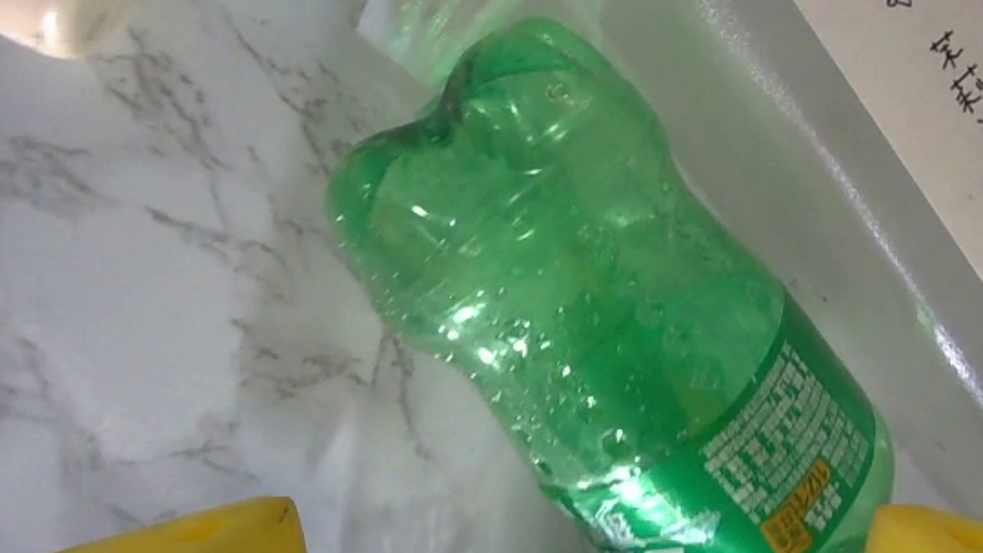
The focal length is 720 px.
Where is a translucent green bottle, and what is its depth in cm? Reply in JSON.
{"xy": [601, 366], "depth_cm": 11.6}
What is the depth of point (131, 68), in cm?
14.4
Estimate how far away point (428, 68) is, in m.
0.12
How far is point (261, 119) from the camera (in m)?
0.15
